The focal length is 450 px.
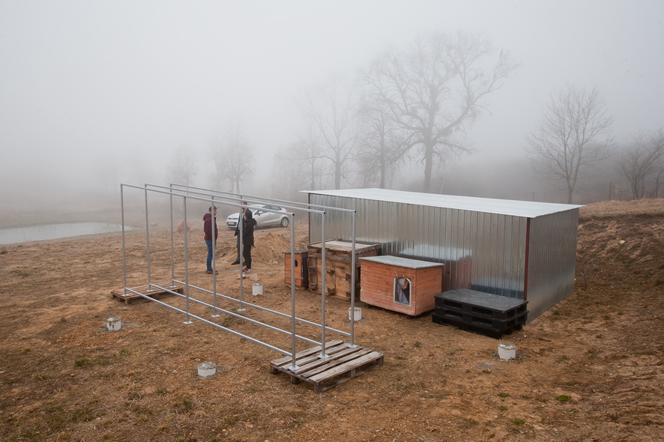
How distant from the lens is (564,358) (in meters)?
7.57

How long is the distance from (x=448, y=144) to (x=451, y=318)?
27.6m

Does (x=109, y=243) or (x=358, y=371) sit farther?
(x=109, y=243)

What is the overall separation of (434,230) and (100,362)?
7298 mm

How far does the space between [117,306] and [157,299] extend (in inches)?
37.8

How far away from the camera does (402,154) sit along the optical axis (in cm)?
3506

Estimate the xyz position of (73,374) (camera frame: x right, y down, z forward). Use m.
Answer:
(-4.09, 2.42, 7.06)

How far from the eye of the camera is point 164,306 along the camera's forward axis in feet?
35.7

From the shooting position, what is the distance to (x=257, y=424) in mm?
5586

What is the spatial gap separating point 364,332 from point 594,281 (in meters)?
7.85

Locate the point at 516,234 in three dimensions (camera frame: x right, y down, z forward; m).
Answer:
(3.80, 0.27, 9.18)

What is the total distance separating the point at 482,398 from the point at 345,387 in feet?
6.31

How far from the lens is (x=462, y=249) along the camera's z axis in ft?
33.0

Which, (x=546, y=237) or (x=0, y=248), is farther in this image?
(x=0, y=248)

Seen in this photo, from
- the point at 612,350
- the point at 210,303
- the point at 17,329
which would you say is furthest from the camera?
the point at 210,303

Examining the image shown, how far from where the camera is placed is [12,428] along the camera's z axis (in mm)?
5547

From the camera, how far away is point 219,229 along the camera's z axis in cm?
2481

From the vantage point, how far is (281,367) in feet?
22.4

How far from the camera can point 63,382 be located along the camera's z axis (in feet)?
22.3

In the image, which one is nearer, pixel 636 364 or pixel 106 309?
pixel 636 364

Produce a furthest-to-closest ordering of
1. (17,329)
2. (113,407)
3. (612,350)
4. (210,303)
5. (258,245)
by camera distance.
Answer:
(258,245) > (210,303) > (17,329) > (612,350) > (113,407)

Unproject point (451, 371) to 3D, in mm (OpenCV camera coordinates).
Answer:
(1919, 2413, 7172)

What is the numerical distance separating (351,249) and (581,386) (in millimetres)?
5913
